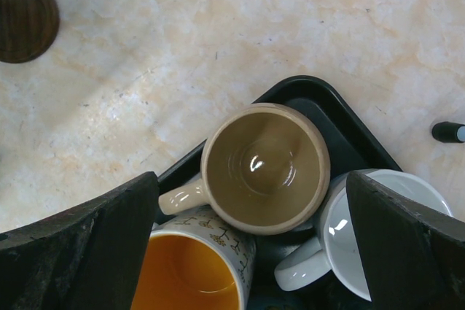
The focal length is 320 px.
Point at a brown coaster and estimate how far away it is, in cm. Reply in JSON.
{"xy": [16, 16], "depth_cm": 32.8}
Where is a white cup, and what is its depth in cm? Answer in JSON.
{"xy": [327, 253], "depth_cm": 20.9}
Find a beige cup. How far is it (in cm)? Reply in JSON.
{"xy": [261, 184], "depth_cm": 29.4}
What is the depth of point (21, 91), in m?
0.327
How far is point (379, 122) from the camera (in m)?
0.303
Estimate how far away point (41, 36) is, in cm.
32.6
